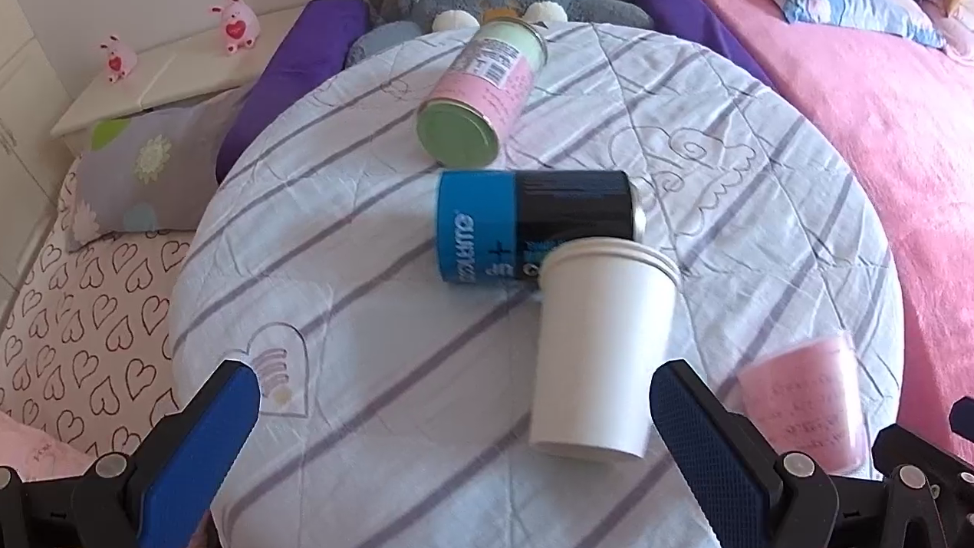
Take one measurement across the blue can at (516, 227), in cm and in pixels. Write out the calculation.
Real span ≈ 11.1 cm
Edges: (436, 227), (643, 227)
Apparent span = 643 - 436 = 207 px
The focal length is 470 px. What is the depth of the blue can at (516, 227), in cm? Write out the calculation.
Distance from the camera = focal length × real span / apparent span = 470 × 11.1 / 207 = 25.2 cm
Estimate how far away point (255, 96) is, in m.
0.75
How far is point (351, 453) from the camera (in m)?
0.23
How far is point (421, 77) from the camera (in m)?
0.44
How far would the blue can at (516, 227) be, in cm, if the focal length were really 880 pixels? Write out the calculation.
Distance from the camera = focal length × real span / apparent span = 880 × 11.1 / 207 = 47.2 cm
